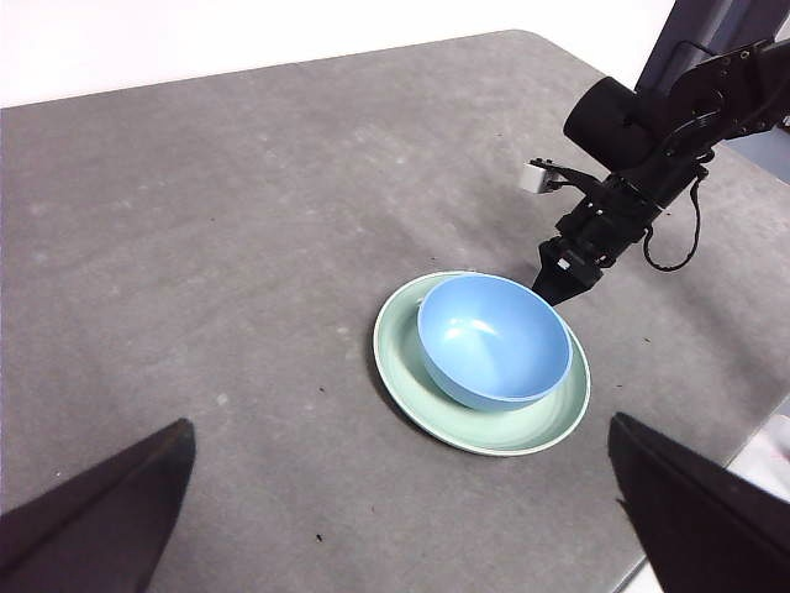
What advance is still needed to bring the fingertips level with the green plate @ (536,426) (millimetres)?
~313 mm

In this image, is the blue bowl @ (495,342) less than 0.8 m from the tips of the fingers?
yep

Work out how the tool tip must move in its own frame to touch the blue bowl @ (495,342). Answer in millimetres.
86 mm right / 157 mm down / 380 mm forward

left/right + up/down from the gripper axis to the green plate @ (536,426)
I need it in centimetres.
11.4 cm right / 20.6 cm down

